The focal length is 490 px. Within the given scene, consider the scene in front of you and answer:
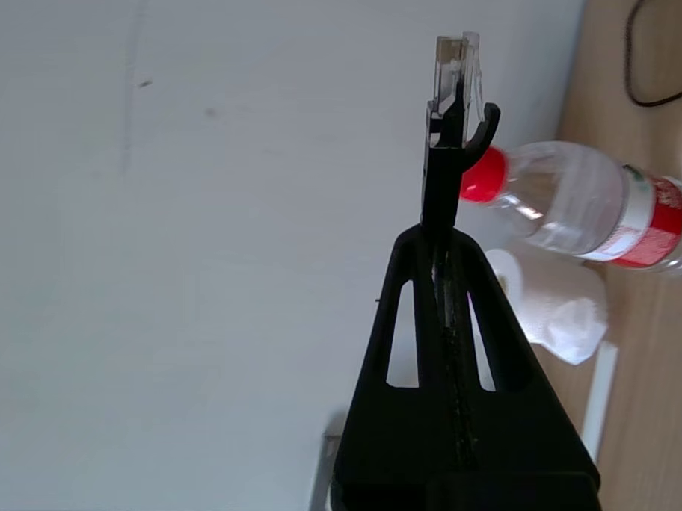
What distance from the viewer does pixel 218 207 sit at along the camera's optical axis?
40.5 centimetres

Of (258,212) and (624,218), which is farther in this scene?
(258,212)

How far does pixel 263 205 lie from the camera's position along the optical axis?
414 mm

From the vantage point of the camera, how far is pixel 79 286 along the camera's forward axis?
38.4cm

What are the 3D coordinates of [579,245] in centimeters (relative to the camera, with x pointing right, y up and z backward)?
(13.8, 0.6, -27.0)

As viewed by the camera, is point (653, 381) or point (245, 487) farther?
point (245, 487)

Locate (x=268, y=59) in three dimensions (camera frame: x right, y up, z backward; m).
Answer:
(-0.058, 0.160, -0.406)

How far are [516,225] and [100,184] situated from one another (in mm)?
302

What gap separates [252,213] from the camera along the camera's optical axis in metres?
0.41

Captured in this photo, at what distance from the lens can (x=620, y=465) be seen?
35.6 cm

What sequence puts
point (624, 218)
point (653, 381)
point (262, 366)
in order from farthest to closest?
point (262, 366) > point (653, 381) > point (624, 218)

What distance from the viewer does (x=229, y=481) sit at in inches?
16.73

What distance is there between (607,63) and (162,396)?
49.3 cm

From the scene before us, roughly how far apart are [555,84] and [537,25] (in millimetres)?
60

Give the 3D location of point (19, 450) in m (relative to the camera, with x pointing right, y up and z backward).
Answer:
(-0.236, -0.145, -0.382)

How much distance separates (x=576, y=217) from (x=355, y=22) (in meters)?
0.27

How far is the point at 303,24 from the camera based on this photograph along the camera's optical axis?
0.41 metres

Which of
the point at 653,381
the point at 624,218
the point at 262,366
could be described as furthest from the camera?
the point at 262,366

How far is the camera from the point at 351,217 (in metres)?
0.43

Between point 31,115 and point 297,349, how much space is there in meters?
0.26

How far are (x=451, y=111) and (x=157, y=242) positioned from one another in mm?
336

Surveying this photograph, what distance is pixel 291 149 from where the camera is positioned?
1.366 feet

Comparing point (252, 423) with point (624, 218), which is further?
point (252, 423)
